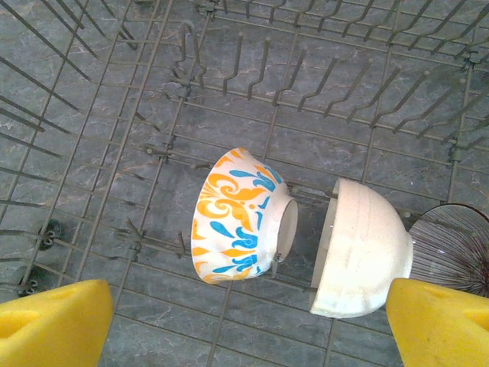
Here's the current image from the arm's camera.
Operator: In the photo, is the orange-and-blue floral bowl at pixel 230,215 right or left of the dark-streaked bowl at pixel 454,248? Return JSON.
Robot: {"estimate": "left"}
Operator: When the plain white bowl at pixel 363,253 is moved to the dark-streaked bowl at pixel 454,248, does it go right or left in the photo? Return JSON.
Robot: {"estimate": "right"}
